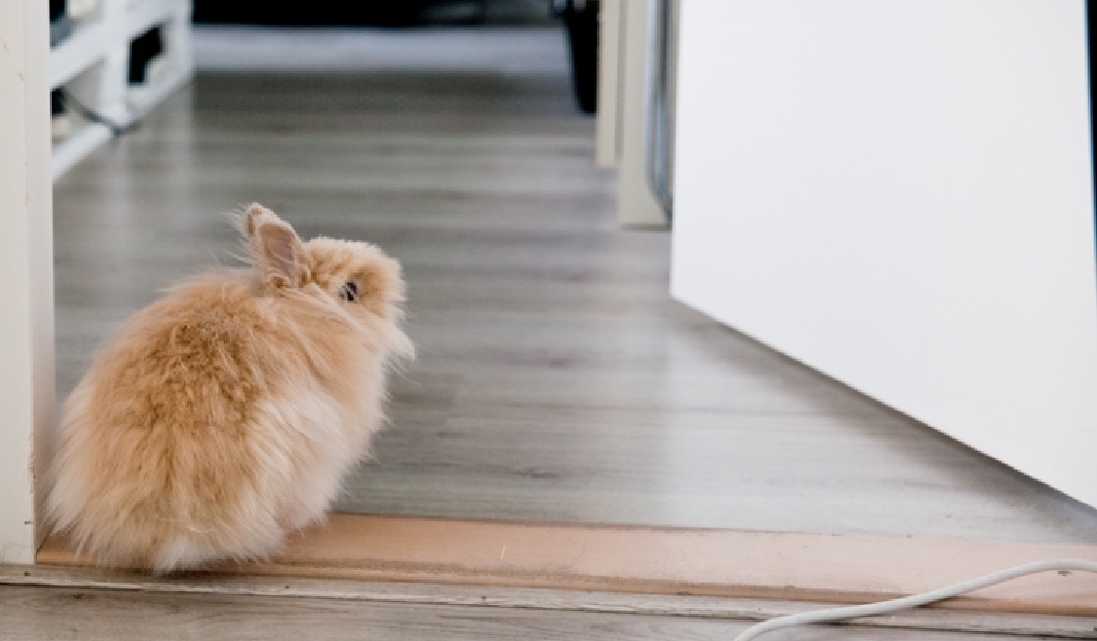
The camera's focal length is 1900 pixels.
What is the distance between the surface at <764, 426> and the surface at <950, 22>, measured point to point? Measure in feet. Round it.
1 ft

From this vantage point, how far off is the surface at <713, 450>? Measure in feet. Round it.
5 ft

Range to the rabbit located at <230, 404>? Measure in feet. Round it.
4 ft

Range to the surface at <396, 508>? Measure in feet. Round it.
4 ft

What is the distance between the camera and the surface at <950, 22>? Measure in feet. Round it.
4 ft

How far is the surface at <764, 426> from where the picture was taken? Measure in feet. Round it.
5 ft

